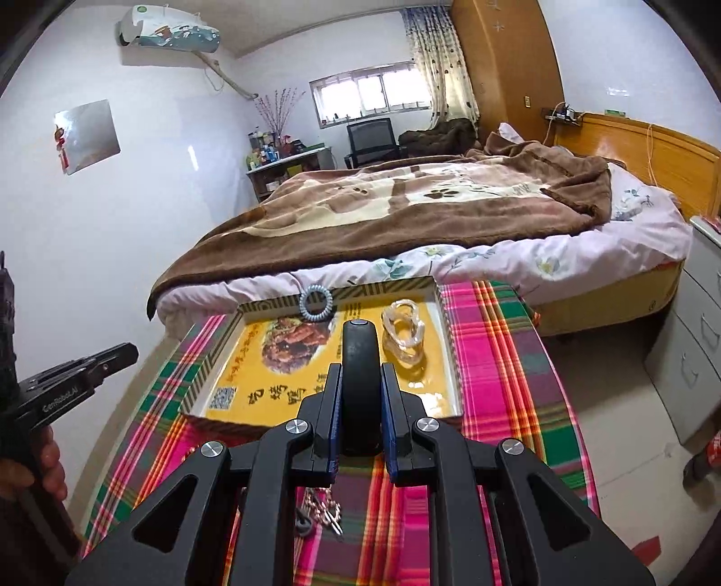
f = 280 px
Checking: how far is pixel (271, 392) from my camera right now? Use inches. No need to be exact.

~12 in

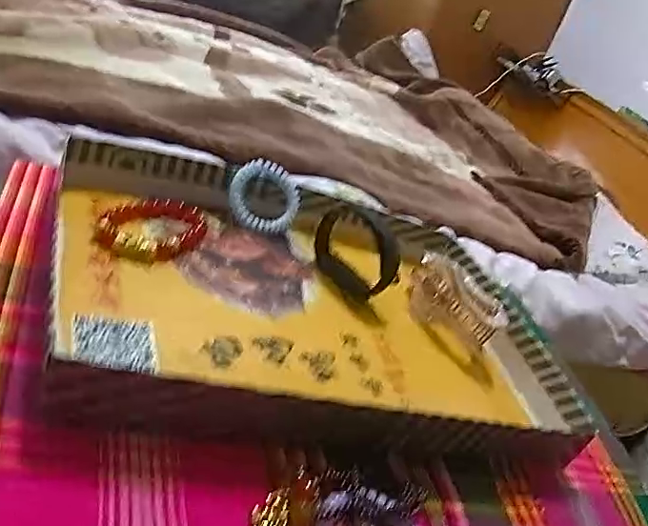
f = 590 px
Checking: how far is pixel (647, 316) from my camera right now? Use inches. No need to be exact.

~42 in

